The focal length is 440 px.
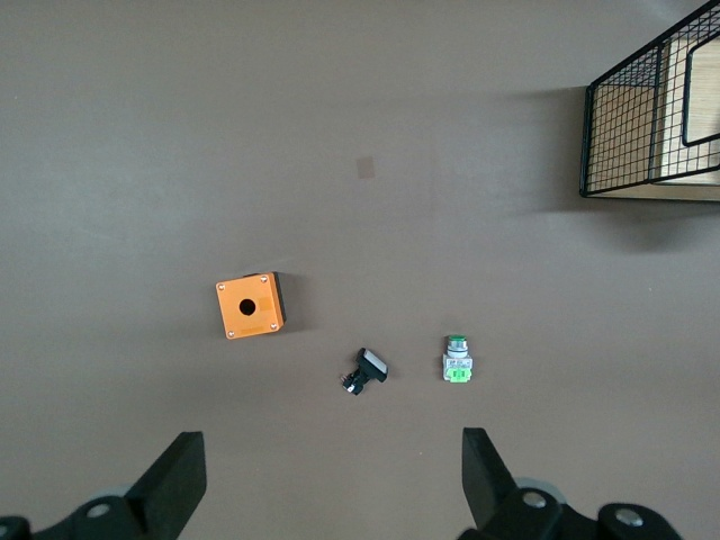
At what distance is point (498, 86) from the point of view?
0.61 m

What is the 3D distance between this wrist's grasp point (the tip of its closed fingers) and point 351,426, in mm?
513

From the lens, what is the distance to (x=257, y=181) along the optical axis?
0.62 metres

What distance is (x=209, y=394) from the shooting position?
2.112 ft

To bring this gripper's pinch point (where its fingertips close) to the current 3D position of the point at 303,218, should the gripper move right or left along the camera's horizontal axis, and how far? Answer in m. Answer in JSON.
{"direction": "left", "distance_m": 0.076}

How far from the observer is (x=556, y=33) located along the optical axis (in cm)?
60.9

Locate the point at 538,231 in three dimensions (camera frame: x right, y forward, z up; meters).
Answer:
(0.253, 0.630, 0.063)

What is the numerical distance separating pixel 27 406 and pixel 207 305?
312 millimetres

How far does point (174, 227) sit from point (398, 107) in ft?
1.19

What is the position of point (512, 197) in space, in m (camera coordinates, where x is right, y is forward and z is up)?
(0.214, 0.626, 0.111)

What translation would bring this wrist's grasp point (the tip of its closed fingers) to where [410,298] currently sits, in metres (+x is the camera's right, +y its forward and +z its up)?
(0.078, 0.471, 0.028)

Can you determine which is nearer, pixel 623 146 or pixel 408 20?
pixel 623 146

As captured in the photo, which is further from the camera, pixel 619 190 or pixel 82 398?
pixel 82 398

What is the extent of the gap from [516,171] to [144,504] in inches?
24.29

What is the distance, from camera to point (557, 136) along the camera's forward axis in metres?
0.62

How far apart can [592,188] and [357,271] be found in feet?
1.16

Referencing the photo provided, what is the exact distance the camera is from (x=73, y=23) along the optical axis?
59.9 centimetres

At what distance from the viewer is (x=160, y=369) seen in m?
0.64

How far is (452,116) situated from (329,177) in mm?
195

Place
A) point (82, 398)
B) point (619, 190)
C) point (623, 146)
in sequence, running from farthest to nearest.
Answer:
point (82, 398), point (619, 190), point (623, 146)

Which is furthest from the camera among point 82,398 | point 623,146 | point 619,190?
point 82,398

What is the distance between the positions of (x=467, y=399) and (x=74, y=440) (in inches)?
23.25

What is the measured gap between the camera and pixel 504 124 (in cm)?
61.8

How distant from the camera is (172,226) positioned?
62.3 cm

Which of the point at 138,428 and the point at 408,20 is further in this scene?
the point at 138,428

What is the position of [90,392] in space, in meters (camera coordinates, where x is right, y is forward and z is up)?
(-0.405, 0.642, -0.174)

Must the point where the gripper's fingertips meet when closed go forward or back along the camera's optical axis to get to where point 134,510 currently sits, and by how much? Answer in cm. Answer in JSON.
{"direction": "back", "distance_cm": 5.4}
